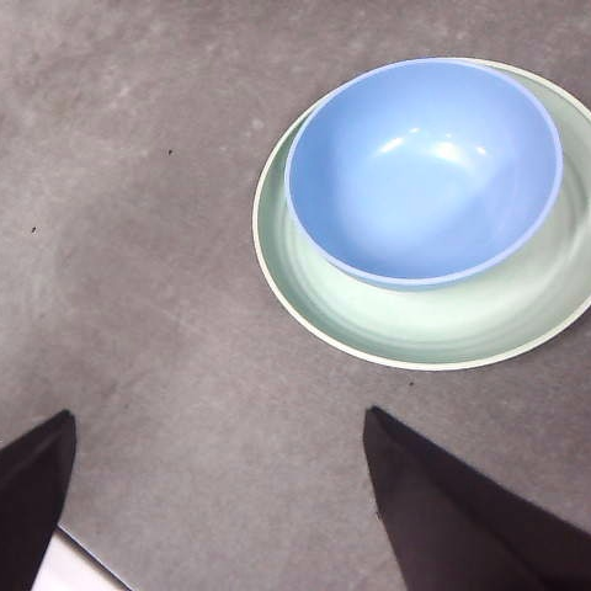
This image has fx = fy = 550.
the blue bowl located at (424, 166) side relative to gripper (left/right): Right
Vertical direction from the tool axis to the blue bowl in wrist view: Up
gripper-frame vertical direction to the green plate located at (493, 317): Down
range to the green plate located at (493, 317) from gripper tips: 23.7 cm
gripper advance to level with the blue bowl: 25.7 cm
